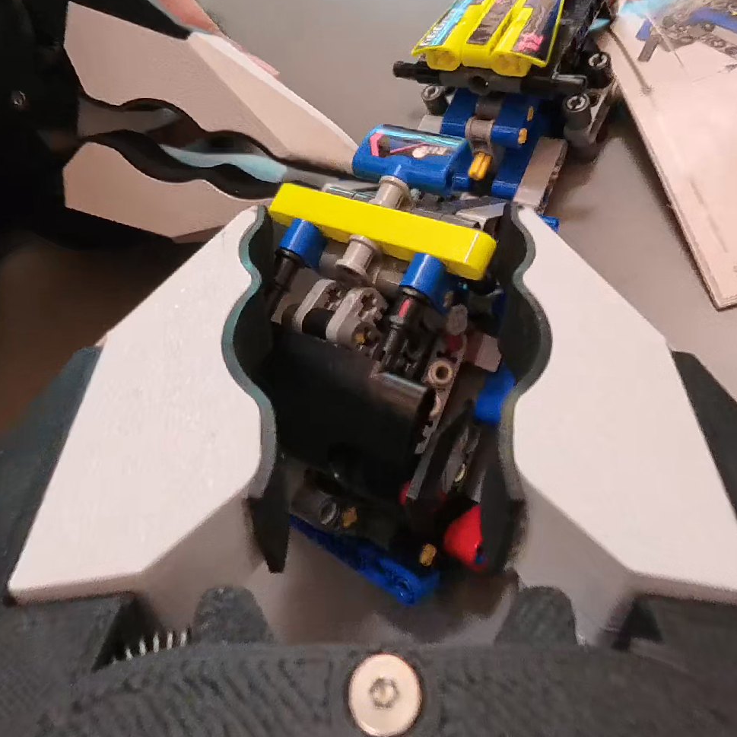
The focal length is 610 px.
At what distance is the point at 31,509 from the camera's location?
0.073 metres

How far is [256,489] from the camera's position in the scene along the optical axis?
75 millimetres

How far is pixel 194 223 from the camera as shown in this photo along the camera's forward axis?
18.5cm

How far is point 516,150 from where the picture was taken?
171 mm

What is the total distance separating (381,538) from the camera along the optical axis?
0.140 m

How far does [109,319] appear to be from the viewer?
0.261 meters

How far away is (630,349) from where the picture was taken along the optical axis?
0.090 meters

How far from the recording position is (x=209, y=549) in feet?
0.235

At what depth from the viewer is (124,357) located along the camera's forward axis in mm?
91

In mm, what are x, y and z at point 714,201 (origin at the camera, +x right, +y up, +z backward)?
(93, 46, -157)

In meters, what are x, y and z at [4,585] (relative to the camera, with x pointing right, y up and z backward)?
(-0.036, -0.021, -0.067)
